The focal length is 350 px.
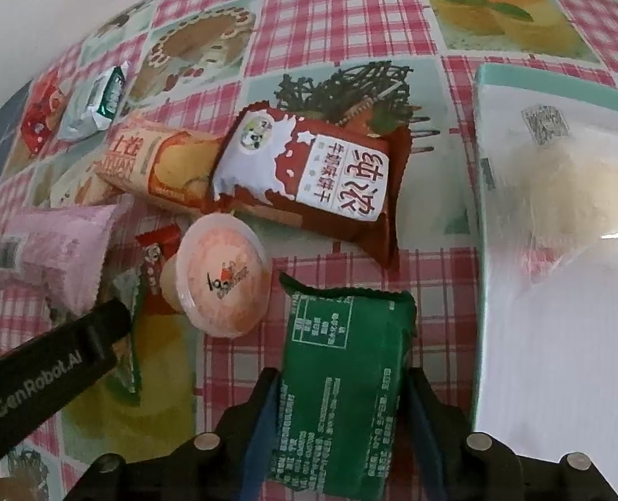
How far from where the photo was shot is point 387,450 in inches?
3.62

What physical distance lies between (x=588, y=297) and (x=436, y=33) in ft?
0.578

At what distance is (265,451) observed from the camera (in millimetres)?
83

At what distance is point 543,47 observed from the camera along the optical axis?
15.5cm

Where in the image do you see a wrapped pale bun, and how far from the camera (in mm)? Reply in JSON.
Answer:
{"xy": [585, 188], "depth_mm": 83}

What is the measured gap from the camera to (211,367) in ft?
0.464

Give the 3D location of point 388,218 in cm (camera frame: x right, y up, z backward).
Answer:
(2.8, 1.2, -12.2)

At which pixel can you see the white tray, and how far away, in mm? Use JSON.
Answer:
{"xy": [481, 227], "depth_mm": 103}

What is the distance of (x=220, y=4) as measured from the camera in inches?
9.64

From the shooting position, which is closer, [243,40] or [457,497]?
[457,497]

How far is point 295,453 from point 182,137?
0.143 meters

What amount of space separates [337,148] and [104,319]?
4.88 inches

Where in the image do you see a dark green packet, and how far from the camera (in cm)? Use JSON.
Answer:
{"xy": [344, 373], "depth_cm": 10.2}

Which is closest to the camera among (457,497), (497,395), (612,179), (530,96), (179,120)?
(457,497)

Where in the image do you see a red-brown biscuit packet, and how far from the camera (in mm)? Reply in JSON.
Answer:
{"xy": [316, 171], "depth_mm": 125}

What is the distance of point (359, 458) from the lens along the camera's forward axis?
0.304 feet

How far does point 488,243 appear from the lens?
0.102 m

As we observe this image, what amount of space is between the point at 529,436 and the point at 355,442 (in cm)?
6.8

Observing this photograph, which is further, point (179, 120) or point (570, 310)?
point (179, 120)

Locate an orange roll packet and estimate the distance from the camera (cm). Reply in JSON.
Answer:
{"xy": [159, 160], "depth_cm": 14.6}

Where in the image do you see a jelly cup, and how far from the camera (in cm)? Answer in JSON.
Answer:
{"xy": [223, 278], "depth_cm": 12.6}

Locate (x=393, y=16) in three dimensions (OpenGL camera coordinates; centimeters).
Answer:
(5.3, 16.1, -19.0)

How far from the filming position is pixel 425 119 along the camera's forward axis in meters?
0.157
